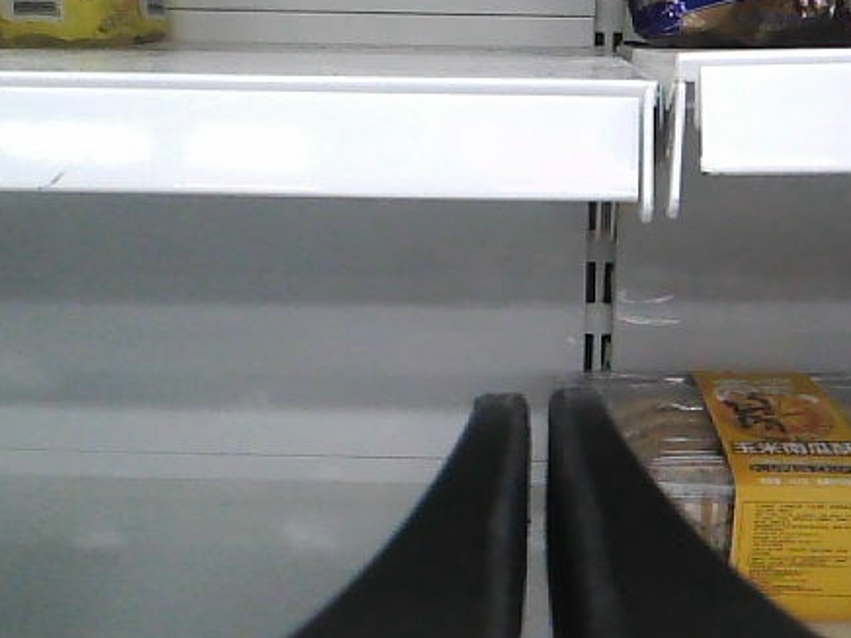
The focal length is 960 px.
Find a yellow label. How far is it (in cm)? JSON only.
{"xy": [809, 506], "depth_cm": 48.3}
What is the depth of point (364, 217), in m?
0.631
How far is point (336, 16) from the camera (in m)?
0.601
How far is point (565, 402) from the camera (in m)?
0.112
